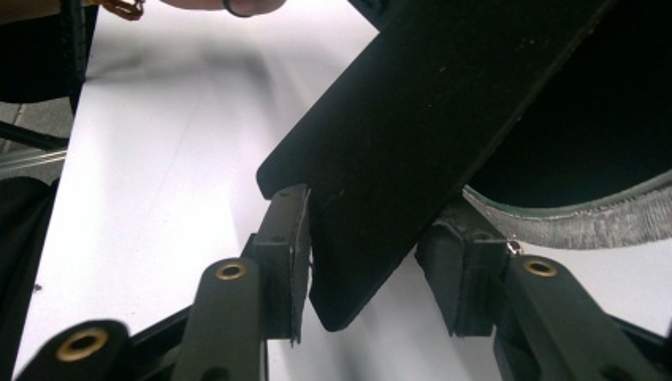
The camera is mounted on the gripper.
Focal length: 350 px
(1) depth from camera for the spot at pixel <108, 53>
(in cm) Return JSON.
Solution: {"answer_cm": 26.4}
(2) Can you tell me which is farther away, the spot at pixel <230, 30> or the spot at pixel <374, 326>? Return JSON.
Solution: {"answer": "spot at pixel <230, 30>"}
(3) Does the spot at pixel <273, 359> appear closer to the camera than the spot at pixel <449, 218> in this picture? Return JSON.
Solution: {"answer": false}
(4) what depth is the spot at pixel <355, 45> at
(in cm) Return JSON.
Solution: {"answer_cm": 26.8}
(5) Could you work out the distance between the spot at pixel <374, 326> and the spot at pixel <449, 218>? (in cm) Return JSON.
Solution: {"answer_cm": 7.2}
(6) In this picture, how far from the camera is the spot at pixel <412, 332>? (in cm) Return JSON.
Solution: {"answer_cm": 12.8}
